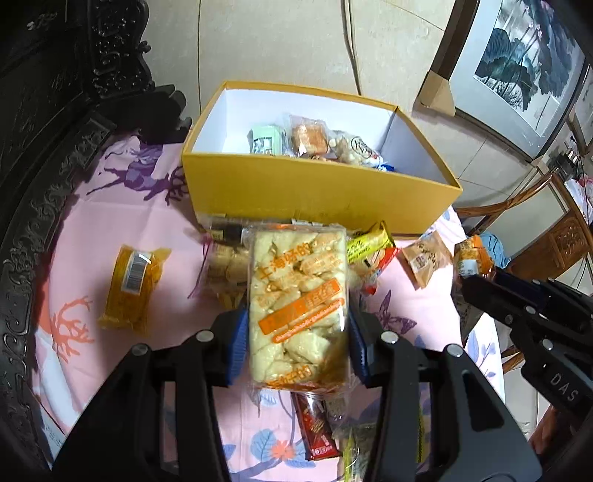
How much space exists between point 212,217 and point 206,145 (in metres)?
0.109

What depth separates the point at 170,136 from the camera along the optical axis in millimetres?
362

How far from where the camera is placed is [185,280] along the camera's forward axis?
0.788 feet

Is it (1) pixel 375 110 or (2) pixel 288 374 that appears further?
(1) pixel 375 110

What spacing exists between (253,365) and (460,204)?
980mm

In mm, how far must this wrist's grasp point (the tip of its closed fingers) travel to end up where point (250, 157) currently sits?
124

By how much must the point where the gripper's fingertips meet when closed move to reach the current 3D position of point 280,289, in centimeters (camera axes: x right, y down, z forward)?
(-0.7, -1.1, -3.0)

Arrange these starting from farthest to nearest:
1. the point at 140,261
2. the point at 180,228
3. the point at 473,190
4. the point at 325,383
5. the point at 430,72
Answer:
the point at 473,190 > the point at 430,72 > the point at 180,228 > the point at 140,261 > the point at 325,383

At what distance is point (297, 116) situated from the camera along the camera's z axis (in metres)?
0.339

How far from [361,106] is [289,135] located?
147 millimetres

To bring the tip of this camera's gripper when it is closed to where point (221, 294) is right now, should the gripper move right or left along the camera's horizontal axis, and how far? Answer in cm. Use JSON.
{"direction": "left", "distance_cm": 6.9}

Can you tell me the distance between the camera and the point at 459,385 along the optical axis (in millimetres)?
46

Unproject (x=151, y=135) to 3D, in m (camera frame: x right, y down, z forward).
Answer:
(-0.282, -0.196, 0.349)

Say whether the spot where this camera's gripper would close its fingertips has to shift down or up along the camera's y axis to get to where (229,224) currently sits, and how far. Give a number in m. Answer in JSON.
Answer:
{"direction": "up", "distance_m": 0.046}

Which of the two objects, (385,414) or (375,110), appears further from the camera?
(375,110)

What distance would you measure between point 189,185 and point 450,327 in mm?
379

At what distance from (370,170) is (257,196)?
0.115 m

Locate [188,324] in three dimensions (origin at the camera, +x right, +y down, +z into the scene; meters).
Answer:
(-0.116, 0.095, 0.214)

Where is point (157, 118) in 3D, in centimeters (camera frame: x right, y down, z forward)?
(-25.4, -21.7, 32.1)

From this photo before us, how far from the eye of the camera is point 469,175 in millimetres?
614

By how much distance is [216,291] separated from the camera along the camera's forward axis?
206mm

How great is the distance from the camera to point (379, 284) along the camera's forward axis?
27.8cm

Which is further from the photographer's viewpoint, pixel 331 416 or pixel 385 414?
pixel 331 416

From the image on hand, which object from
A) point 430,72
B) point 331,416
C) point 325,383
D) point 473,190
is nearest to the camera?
point 325,383

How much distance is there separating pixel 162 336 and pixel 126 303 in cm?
5.4

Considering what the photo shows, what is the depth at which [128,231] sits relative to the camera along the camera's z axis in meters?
0.258

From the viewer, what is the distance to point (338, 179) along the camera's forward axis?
0.213 m
